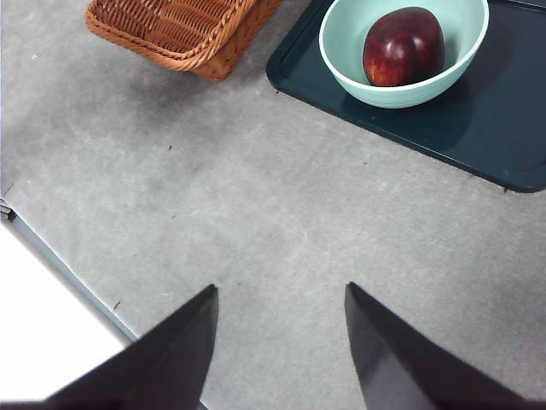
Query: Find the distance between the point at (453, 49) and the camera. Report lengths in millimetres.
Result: 305 millimetres
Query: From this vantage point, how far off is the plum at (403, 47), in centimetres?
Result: 27.9 centimetres
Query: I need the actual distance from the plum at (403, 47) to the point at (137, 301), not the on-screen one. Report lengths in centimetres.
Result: 29.6 centimetres
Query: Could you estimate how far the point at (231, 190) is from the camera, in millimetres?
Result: 348 millimetres
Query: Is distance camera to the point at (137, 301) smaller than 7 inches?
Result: nope
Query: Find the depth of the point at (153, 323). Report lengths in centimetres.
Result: 32.4 centimetres
